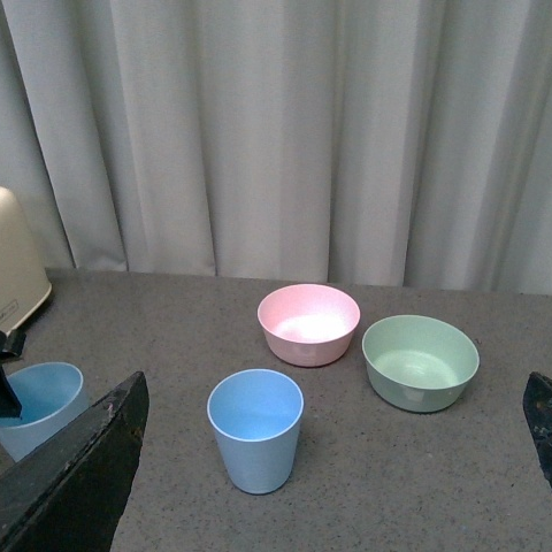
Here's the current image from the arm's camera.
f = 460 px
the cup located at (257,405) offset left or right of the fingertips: 38 millimeters to the left
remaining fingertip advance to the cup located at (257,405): 224 millimeters
